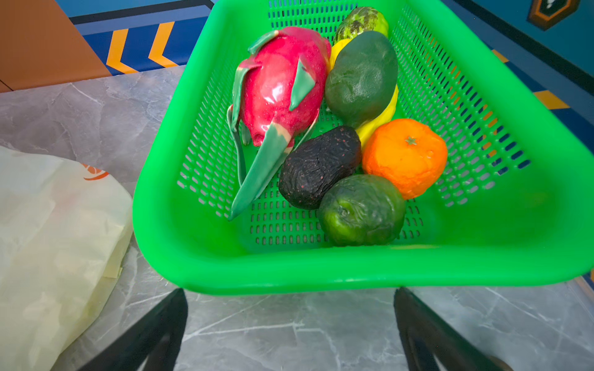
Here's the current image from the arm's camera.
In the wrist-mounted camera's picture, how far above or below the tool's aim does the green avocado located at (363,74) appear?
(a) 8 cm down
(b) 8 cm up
b

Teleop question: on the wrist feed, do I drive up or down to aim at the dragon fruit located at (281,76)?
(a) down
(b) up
b

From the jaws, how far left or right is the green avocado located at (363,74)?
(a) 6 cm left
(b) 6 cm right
b

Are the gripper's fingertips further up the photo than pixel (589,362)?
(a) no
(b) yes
b

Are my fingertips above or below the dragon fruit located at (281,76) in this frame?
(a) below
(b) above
a

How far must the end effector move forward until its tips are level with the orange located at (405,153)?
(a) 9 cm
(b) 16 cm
a

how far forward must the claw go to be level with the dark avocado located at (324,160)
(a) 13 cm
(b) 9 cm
b

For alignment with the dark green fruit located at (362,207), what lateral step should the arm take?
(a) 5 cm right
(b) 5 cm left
a

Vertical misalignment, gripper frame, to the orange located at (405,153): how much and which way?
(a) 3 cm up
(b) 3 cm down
a

